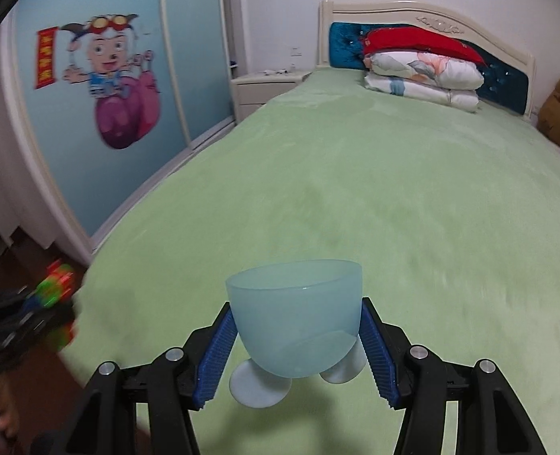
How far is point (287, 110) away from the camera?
76.7cm

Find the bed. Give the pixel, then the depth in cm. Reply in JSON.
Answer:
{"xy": [376, 191], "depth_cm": 38.8}

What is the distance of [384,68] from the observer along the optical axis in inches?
39.63

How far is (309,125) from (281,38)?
1571 mm

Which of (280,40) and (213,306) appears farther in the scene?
(280,40)

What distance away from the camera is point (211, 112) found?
5.390ft

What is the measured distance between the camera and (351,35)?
1316mm

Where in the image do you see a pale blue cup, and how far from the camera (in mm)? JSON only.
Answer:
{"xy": [296, 316], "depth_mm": 83}

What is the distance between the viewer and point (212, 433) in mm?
157

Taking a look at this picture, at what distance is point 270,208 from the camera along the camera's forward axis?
1.205ft

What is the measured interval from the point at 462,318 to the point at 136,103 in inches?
56.63

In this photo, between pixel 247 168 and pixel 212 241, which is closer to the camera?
pixel 212 241

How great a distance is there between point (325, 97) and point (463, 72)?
0.786m

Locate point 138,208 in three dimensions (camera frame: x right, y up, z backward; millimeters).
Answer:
(-263, 39, -407)

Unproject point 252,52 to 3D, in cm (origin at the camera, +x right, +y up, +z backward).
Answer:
(-26.4, 150.6, -172.8)

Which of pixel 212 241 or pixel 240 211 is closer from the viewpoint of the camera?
pixel 212 241

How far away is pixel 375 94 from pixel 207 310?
1211 mm

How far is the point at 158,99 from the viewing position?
113.7cm

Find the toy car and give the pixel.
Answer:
(50, 288)

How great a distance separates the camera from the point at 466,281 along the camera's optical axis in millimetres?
239
